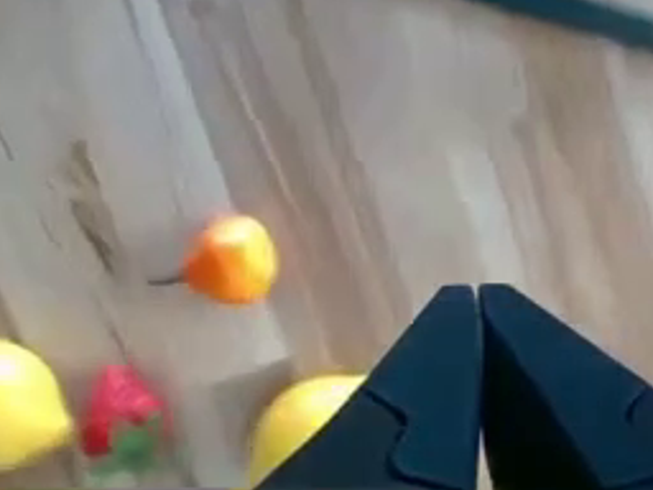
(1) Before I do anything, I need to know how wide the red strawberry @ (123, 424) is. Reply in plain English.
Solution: Approximately 30 mm.
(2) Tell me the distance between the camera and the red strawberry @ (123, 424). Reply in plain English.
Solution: The red strawberry @ (123, 424) sits about 287 mm away.
